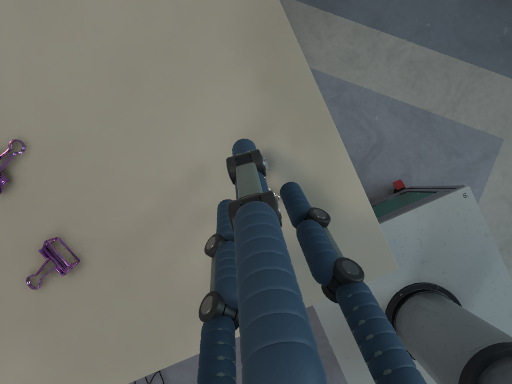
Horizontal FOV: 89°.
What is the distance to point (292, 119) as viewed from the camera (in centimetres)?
23.7

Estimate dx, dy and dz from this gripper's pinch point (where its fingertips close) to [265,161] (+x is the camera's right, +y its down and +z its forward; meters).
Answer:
(0.008, -0.028, 0.053)

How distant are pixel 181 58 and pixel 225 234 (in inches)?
6.91

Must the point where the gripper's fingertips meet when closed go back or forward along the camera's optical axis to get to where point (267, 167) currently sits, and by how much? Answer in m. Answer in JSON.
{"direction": "forward", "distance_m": 0.056}

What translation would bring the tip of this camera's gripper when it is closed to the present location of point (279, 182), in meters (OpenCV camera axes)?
(0.021, -0.010, 0.062)

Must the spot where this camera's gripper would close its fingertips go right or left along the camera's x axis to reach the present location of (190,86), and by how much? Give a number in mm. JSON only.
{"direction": "left", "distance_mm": 60}

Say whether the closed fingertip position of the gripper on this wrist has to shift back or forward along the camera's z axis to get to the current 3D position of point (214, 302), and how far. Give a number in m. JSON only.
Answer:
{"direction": "back", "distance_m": 0.053}

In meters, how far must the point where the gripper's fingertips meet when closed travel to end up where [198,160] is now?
0.09

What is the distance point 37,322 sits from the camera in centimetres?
24.6

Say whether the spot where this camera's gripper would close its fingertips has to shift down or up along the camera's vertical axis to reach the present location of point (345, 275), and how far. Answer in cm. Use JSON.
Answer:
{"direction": "down", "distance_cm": 3.7}

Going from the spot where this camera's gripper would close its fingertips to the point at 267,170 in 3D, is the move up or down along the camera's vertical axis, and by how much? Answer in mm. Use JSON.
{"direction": "up", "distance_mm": 20}

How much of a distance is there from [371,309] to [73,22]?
0.33m

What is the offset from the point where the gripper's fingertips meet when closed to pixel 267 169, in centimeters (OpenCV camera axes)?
(1.0, -2.1, 5.7)

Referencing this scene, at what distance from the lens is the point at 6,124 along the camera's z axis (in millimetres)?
245

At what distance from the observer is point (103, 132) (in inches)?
9.55

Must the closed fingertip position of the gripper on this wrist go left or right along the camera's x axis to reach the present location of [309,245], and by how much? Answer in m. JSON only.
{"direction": "right", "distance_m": 0.028}

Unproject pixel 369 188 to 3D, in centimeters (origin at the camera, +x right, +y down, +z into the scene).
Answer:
(42.5, -1.3, 97.5)

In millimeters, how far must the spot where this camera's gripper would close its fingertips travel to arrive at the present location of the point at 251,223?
97

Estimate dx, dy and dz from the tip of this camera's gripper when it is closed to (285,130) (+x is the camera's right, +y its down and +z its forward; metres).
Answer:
(0.027, -0.057, 0.061)
